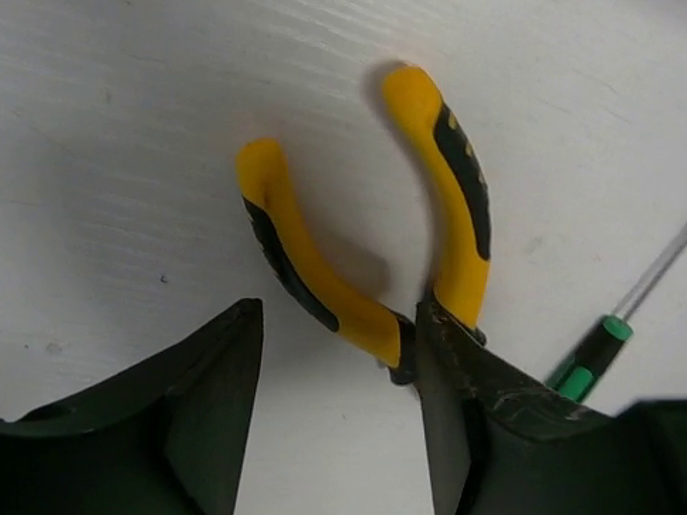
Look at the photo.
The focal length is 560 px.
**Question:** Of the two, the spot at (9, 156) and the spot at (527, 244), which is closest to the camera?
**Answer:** the spot at (9, 156)

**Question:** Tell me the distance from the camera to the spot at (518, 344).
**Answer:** I'd estimate 19.5 centimeters.

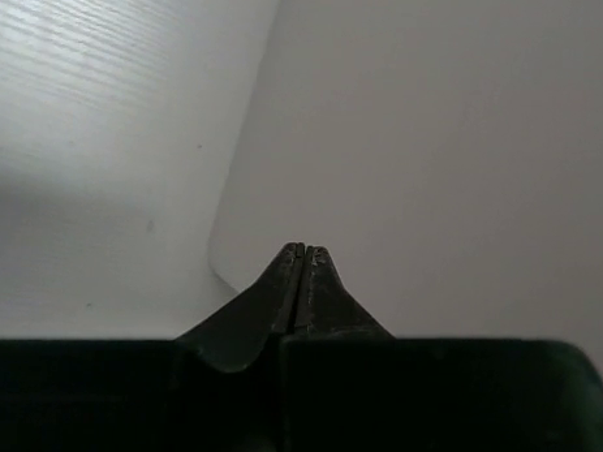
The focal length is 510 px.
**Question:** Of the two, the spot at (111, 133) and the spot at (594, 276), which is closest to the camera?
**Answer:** the spot at (594, 276)

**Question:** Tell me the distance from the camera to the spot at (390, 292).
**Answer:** I'd estimate 19.6 centimeters.

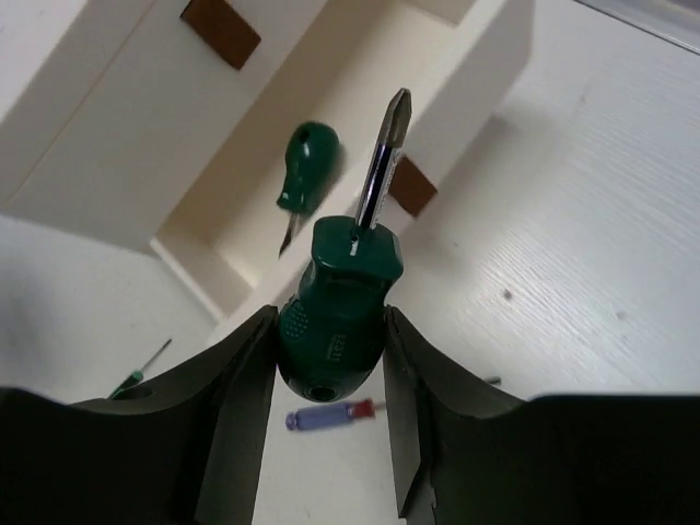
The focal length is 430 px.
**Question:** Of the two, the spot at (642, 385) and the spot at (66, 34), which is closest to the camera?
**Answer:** the spot at (66, 34)

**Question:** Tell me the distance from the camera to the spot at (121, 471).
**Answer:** I'd estimate 4.9 centimeters.

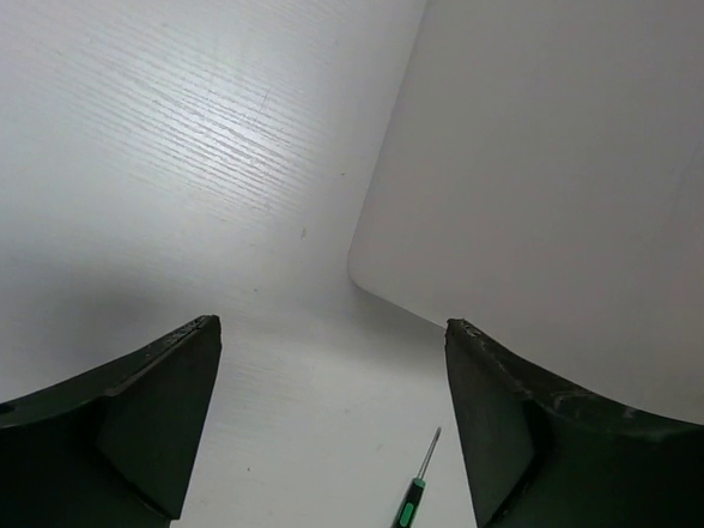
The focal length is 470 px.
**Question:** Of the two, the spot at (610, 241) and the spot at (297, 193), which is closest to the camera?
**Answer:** the spot at (610, 241)

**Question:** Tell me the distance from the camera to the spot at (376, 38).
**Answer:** I'd estimate 34.1 centimeters.

